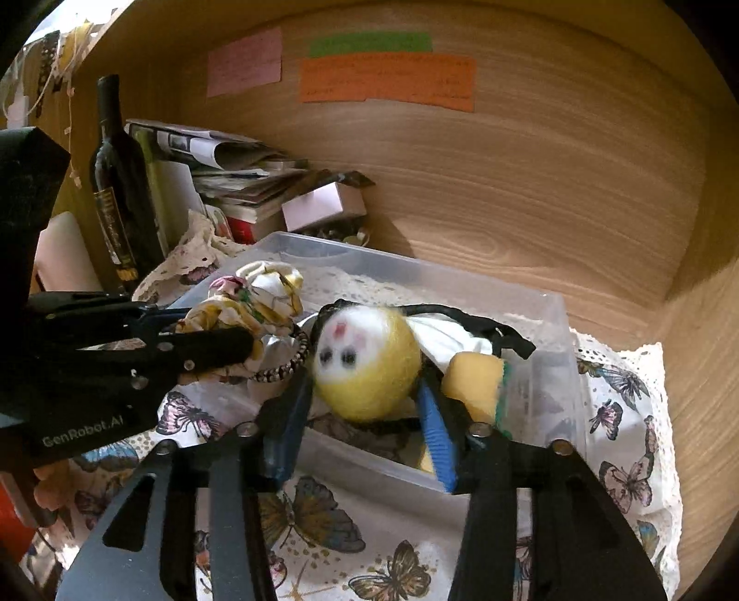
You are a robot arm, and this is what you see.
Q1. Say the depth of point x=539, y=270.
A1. 29.4 centimeters.

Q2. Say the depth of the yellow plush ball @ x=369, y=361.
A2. 10.3 centimeters.

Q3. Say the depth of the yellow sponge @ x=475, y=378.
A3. 11.9 centimeters.

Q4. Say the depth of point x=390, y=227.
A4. 34.5 centimeters.

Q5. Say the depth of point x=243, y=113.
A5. 31.6 centimeters.

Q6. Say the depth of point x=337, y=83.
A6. 25.8 centimeters.

